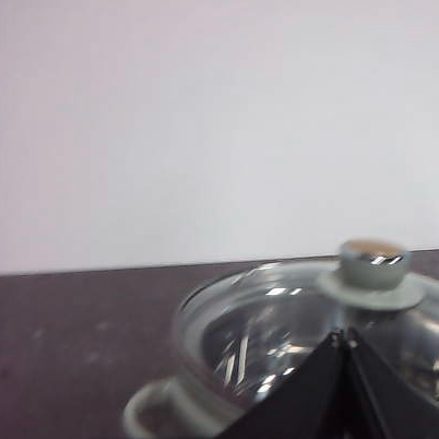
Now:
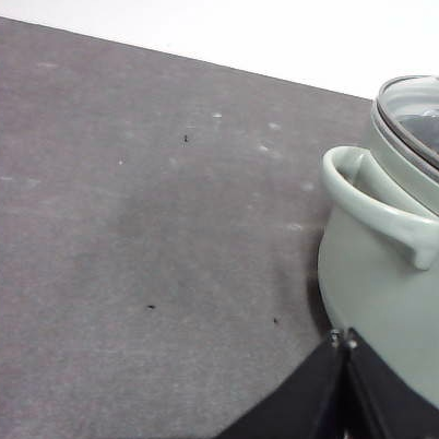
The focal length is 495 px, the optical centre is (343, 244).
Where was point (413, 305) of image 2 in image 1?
out of view
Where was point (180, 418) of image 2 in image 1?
out of view
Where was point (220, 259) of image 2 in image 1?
out of view
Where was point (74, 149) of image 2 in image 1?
out of view
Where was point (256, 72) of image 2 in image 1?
[78, 270]
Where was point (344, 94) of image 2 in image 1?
[175, 266]
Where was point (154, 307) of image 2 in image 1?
out of view
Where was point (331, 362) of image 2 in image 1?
on the gripper
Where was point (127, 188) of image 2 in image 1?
out of view
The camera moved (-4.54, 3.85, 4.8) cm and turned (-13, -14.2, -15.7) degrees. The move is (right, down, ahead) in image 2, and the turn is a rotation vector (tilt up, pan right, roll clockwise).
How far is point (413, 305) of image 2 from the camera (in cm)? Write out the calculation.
Match in image 1: out of view, so can't triangulate
Estimated depth ≈ 24.0 cm
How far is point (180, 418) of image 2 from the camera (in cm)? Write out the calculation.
Match in image 1: out of view, so can't triangulate
Estimated depth ≈ 24.1 cm
